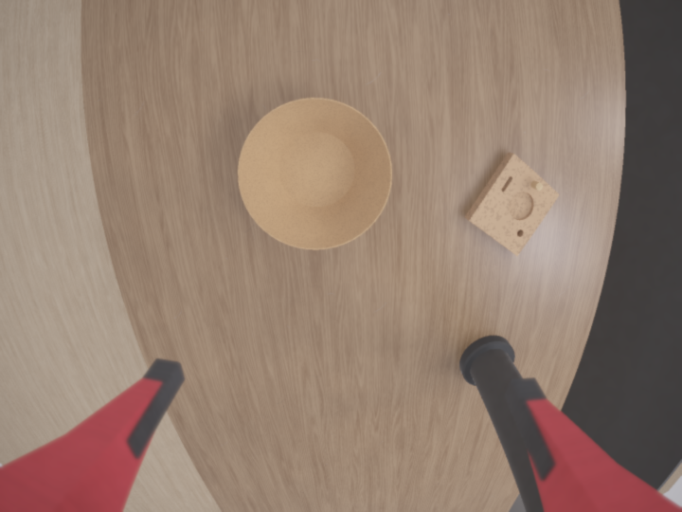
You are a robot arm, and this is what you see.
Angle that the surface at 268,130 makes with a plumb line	35°
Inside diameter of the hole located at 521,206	0.04 metres
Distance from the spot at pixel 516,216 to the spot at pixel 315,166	0.26 metres
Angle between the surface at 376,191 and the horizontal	55°
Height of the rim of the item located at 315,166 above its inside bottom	0.05 metres
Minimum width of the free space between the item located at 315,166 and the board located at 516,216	0.12 metres
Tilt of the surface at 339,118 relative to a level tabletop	53°
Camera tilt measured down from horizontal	69°
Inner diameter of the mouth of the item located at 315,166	0.16 metres
